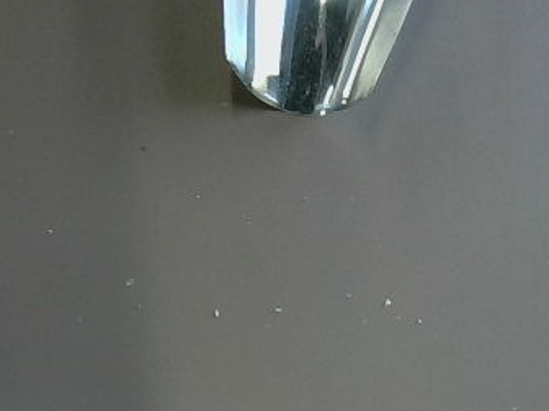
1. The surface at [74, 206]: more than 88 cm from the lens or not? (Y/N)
N
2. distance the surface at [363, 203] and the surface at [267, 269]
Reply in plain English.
The estimated distance from the surface at [267, 269] to the surface at [363, 203] is 5.5 cm.
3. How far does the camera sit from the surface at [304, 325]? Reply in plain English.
The surface at [304, 325] has a depth from the camera of 35.3 cm.
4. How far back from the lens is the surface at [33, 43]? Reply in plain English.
The camera sees the surface at [33, 43] at a depth of 36.0 cm.
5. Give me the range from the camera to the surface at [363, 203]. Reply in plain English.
Along the camera's viewing axis, the surface at [363, 203] is 35.7 cm out.
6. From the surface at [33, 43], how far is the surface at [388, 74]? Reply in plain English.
The real-world distance between the surface at [33, 43] and the surface at [388, 74] is approximately 16.4 cm.
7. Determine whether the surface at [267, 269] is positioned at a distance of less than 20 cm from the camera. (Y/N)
N
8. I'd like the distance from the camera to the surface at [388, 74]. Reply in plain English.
From the lens, the surface at [388, 74] is about 36.1 cm away.
